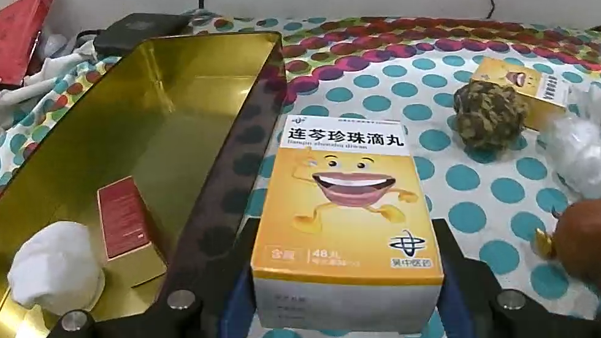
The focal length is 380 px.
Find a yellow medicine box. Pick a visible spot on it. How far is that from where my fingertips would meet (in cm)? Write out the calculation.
Where the fingertips would meet: at (344, 223), depth: about 13.1 cm
Yellow medicine box: at (349, 211), depth: about 11.3 cm
Ahead = object depth - fingertip depth = 11.3 - 13.1 = -1.8 cm
Right of the fingertips: about 0.1 cm
Down from the fingertips: about -0.8 cm
Straight-line distance = sqrt(ahead^2 + right^2 + down^2) = sqrt((-1.8)^2 + 0.1^2 + (-0.8)^2) = 2.0 cm
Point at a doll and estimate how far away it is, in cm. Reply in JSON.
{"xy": [597, 242], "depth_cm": 16.4}
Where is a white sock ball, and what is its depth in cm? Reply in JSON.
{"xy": [57, 270], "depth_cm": 14.2}
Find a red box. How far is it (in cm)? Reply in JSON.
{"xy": [125, 224], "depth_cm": 18.2}
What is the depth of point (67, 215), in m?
0.223
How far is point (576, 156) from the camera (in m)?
0.223
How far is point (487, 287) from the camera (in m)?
0.083
